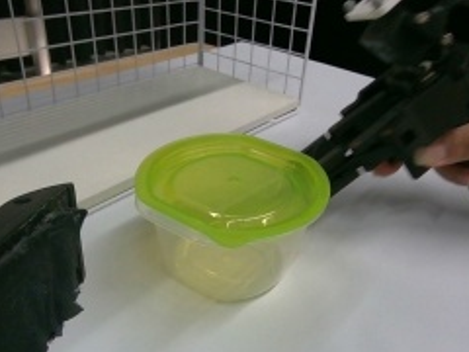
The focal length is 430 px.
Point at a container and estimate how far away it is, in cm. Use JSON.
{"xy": [231, 188], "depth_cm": 24.1}
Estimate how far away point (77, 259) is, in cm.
8.6
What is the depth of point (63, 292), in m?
0.082
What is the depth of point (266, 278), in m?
0.239
